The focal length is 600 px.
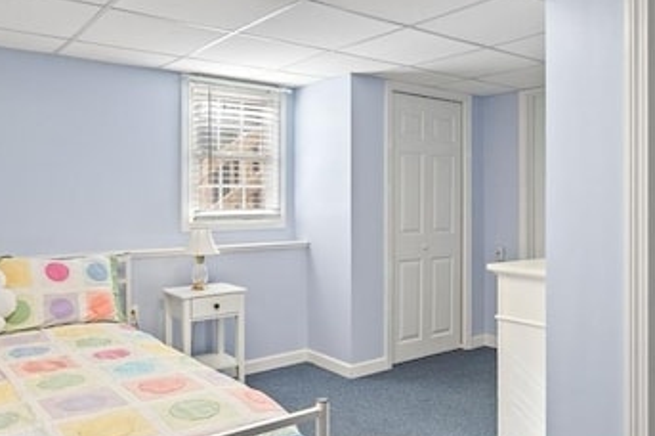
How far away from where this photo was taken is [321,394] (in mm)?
4018

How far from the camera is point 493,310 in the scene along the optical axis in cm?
523

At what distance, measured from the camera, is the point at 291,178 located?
4960mm

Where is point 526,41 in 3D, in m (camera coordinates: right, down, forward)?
(1.14, -1.01, 3.44)

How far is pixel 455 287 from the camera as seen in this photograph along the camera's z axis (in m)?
5.17

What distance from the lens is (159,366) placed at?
2.55 meters

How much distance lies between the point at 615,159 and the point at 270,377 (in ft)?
10.4

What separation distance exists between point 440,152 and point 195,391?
3387 millimetres

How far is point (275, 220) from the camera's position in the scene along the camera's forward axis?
488 cm

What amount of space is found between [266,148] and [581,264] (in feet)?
10.5

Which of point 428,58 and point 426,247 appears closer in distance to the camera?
point 428,58

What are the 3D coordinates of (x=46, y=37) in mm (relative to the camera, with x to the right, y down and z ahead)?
(-1544, -992, 3378)

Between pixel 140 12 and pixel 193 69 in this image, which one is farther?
pixel 193 69

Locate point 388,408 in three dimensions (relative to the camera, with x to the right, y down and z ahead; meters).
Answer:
(0.39, 1.20, 3.76)

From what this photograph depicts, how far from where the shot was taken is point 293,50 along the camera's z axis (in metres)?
3.68

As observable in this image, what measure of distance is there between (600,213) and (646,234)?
17cm

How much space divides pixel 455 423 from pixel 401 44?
7.33 feet

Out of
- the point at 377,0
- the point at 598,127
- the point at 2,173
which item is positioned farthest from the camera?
the point at 2,173

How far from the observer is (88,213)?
13.0 feet

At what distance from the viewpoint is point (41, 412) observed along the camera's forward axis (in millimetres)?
2025

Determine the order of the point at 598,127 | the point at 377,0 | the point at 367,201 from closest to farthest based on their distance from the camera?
the point at 598,127, the point at 377,0, the point at 367,201

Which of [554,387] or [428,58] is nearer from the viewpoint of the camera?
[554,387]

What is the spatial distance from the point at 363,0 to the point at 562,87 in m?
1.09
